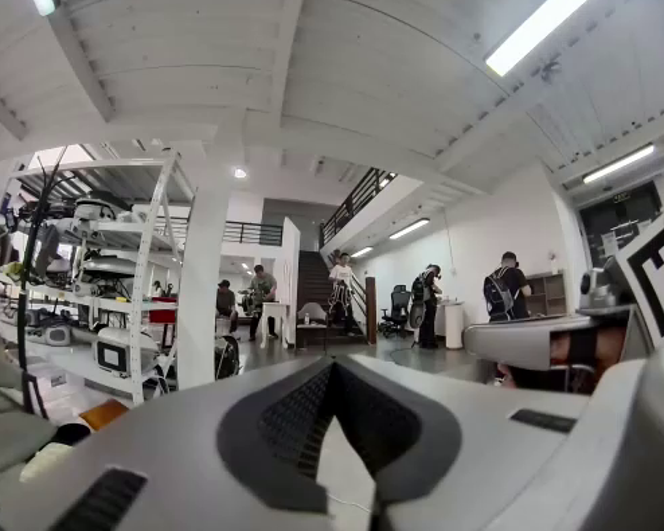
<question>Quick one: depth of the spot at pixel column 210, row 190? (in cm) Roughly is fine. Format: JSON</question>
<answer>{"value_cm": 127}</answer>
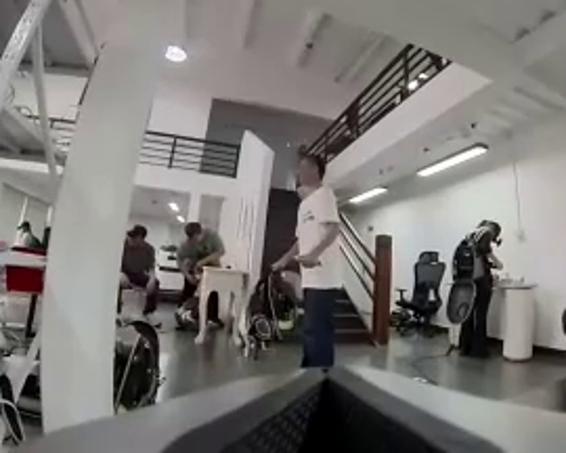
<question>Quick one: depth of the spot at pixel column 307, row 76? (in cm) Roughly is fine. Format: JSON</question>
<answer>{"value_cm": 650}</answer>
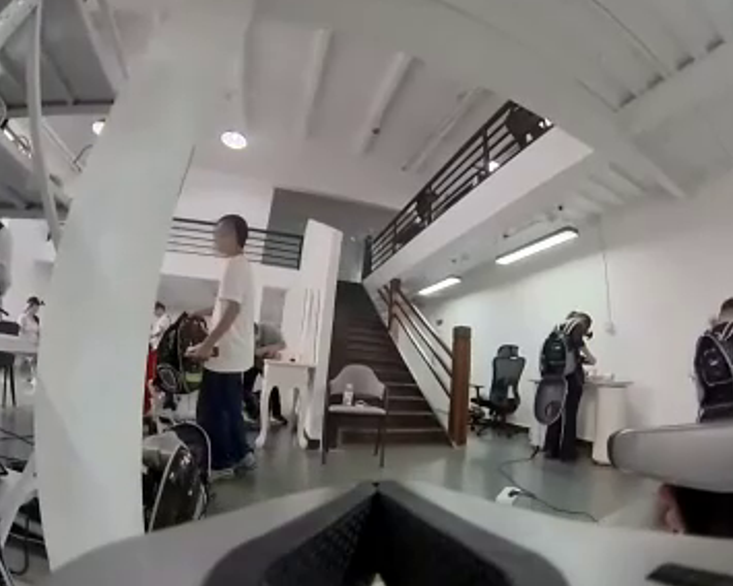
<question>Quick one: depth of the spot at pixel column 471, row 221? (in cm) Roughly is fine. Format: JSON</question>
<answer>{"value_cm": 312}</answer>
